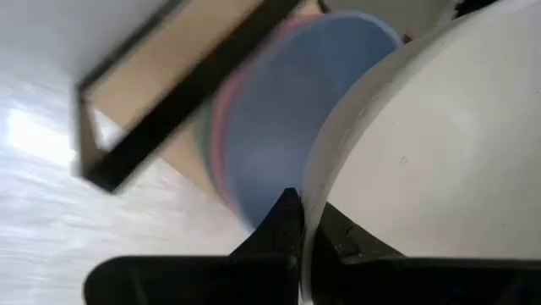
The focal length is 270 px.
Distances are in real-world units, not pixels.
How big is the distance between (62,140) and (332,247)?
24.0 centimetres

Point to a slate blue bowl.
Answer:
(279, 110)

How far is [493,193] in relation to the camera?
13.9 centimetres

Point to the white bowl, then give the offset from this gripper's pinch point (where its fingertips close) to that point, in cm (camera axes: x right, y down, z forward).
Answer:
(423, 152), offset (6.1, -1.9, 1.9)

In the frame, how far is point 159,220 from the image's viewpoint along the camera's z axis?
11.49 inches

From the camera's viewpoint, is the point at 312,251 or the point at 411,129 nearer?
the point at 312,251

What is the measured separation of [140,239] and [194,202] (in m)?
0.07

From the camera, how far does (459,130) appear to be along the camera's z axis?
12.6 cm

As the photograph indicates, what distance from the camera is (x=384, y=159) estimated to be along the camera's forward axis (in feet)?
0.40

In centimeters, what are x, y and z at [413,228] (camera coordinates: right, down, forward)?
(7.3, 3.8, 14.0)

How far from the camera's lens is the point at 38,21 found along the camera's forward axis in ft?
0.61

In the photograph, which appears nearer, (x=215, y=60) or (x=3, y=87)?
(x=215, y=60)

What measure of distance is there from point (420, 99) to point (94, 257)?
1.001 feet

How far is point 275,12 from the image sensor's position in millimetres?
93

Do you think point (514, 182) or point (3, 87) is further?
point (3, 87)

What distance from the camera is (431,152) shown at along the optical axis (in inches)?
5.07

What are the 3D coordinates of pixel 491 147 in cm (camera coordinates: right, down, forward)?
(10.7, -0.3, 13.1)

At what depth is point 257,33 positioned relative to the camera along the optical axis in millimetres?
90

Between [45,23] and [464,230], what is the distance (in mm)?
294
